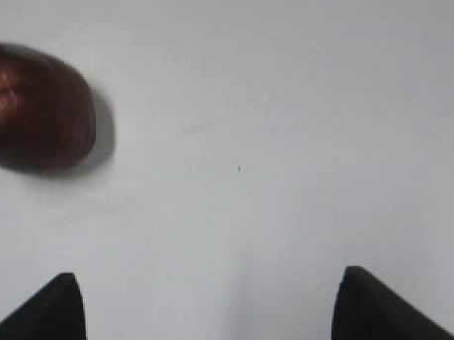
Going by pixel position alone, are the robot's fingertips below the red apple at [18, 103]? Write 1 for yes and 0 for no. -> 1.
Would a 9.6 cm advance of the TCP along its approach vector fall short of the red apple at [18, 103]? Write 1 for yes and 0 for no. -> 1
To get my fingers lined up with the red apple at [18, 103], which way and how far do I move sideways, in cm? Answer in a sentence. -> The left-right offset of the red apple at [18, 103] with respect to the end effector is 9.4 cm left.
